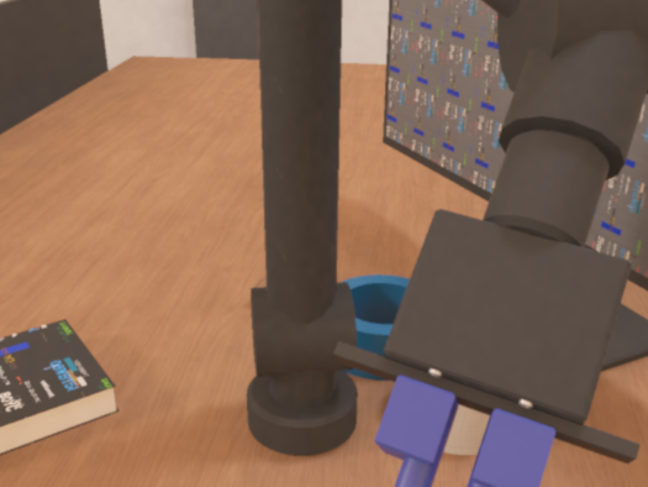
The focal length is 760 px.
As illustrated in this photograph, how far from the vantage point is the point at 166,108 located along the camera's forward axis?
1.455 meters

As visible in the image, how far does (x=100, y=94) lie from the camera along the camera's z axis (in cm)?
154.3

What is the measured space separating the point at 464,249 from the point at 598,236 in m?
0.416

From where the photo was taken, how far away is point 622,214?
2.092 ft

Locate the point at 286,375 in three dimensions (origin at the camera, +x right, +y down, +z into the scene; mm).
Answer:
(-28, 99, 567)

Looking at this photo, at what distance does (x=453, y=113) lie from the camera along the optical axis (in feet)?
2.711

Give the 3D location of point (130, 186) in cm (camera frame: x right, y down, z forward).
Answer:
(-27.8, -8.2, 108.8)

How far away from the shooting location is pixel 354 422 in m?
0.598

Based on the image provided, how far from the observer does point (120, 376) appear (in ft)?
2.201

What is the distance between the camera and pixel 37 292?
2.648 feet

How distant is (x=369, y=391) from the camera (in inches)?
25.77

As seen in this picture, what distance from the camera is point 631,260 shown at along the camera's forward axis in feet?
2.093

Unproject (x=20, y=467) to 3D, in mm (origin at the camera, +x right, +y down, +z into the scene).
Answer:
(-229, 169, 564)
